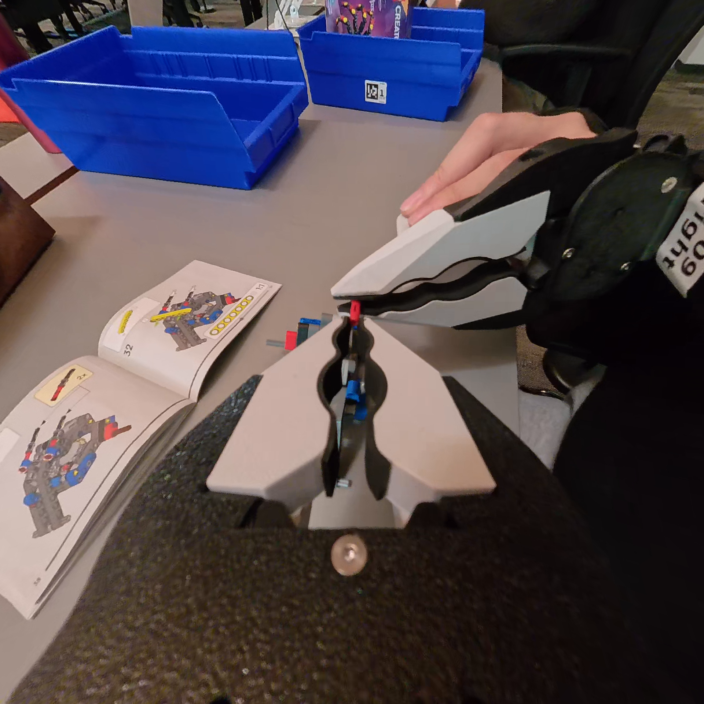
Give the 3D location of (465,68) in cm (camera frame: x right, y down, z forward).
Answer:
(20.4, -51.2, 53.3)

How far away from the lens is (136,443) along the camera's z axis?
0.192m

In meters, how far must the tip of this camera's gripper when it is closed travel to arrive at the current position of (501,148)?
0.120

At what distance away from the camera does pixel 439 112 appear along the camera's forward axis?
51.9cm

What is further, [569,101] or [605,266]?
[569,101]

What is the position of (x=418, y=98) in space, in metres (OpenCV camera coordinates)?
(0.116, -0.441, 0.514)

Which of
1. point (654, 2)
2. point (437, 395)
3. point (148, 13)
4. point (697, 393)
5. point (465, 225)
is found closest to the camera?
point (437, 395)

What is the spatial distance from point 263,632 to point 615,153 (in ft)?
0.597

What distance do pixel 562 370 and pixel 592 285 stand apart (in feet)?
3.405

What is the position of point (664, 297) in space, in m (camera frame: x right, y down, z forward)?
(0.236, -0.041, 0.223)

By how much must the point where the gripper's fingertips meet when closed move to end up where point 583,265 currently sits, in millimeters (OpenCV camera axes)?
(116, -29, -4)

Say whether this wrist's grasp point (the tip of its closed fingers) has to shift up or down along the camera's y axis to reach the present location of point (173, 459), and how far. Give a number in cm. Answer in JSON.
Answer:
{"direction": "down", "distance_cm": 4.0}

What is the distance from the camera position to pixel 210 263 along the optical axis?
1.009 ft

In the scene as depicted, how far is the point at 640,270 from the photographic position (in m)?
0.227

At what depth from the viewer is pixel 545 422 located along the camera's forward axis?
0.905ft

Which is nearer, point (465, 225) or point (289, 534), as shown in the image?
point (289, 534)

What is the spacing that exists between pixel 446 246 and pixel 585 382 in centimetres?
27.7

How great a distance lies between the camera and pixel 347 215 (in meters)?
0.345

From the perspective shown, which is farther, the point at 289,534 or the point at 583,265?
the point at 583,265

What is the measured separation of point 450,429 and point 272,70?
1.846ft

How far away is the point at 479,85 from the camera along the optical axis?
2.004ft

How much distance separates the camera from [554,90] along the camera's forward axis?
0.693 meters

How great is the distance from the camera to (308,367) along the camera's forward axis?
0.329ft

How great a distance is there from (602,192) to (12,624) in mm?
359

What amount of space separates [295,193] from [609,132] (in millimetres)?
326

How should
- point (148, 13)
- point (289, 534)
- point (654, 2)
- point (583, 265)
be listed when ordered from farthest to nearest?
1. point (148, 13)
2. point (654, 2)
3. point (583, 265)
4. point (289, 534)

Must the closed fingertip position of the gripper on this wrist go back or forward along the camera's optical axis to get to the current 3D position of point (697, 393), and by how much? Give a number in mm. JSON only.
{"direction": "forward", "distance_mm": 24}
